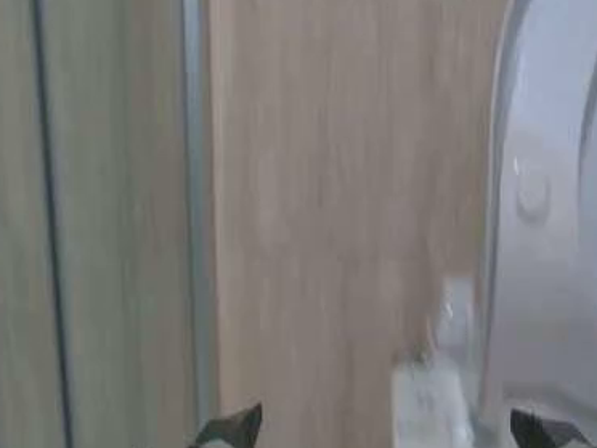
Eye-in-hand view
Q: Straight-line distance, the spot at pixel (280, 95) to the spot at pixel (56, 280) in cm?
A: 43.4 cm
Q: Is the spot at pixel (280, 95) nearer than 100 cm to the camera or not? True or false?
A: true
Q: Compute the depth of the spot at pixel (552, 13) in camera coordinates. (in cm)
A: 54.3 cm
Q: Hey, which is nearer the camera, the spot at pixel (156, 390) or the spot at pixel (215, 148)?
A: the spot at pixel (156, 390)
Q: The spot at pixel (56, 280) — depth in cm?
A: 45.1 cm
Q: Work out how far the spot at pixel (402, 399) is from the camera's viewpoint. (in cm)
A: 57.3 cm
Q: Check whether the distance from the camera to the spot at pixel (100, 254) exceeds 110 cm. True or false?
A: false
